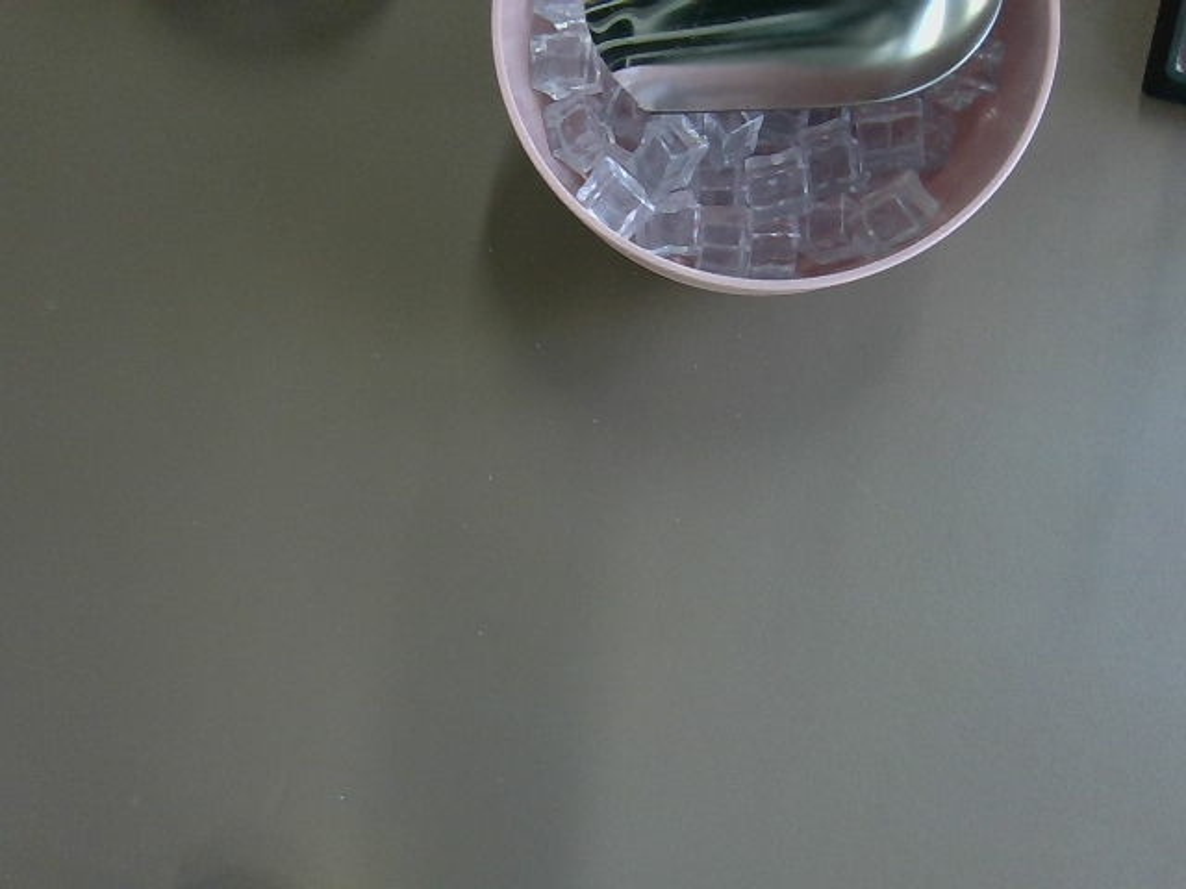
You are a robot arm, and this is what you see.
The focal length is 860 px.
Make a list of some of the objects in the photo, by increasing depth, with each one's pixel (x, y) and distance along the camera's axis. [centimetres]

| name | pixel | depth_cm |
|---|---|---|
| metal scoop | [668, 54] | 31.2 |
| pink bowl | [994, 136] | 31.4 |
| clear plastic ice cube | [895, 213] | 32.1 |
| clear plastic ice cube | [890, 136] | 32.7 |
| clear plastic ice cube | [829, 236] | 33.0 |
| clear plastic ice cube | [610, 191] | 33.3 |
| clear plastic ice cube | [829, 149] | 33.4 |
| clear plastic ice cube | [566, 62] | 33.5 |
| clear plastic ice cube | [731, 137] | 33.5 |
| clear plastic ice cube | [779, 130] | 33.5 |
| clear plastic ice cube | [669, 150] | 33.6 |
| clear plastic ice cube | [773, 252] | 33.6 |
| clear plastic ice cube | [627, 121] | 33.7 |
| clear plastic ice cube | [777, 186] | 33.7 |
| clear plastic ice cube | [577, 130] | 33.8 |
| clear plastic ice cube | [723, 232] | 33.9 |
| clear plastic ice cube | [673, 228] | 33.9 |
| clear plastic ice cube | [710, 186] | 33.9 |

